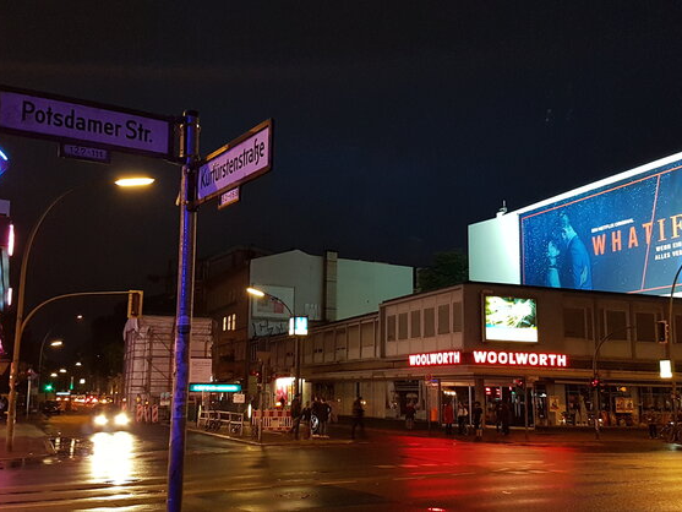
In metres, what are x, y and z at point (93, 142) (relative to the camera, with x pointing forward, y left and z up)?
(7.31, 2.37, 1.08)

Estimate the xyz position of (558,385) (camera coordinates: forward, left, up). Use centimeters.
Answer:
(4234, -1209, -716)

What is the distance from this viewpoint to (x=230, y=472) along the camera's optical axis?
60.6ft

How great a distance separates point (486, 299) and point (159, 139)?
3493 centimetres

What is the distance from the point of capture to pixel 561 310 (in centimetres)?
4312

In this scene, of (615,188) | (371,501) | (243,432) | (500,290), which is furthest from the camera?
(615,188)

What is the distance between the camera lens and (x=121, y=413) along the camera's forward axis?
47063 millimetres

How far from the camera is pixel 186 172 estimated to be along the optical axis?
25.9 feet

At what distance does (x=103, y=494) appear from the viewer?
14250 mm

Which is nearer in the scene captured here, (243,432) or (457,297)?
(243,432)

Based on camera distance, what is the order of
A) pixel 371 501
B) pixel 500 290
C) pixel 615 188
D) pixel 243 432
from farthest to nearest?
pixel 615 188
pixel 500 290
pixel 243 432
pixel 371 501

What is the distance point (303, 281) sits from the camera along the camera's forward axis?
72313 millimetres

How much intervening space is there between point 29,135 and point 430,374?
37.5 meters

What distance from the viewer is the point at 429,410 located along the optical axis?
4375cm

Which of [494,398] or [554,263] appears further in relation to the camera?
[554,263]

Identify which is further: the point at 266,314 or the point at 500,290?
the point at 266,314

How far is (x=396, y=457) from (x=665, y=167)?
49.6m

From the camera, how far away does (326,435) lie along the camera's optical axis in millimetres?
34500

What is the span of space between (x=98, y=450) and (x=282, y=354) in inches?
1535

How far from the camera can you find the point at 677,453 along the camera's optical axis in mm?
26968

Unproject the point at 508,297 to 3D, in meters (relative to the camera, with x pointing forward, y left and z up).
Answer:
(41.59, -9.14, -2.24)

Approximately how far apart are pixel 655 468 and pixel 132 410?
1685 inches

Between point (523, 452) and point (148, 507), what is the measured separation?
17.0 m
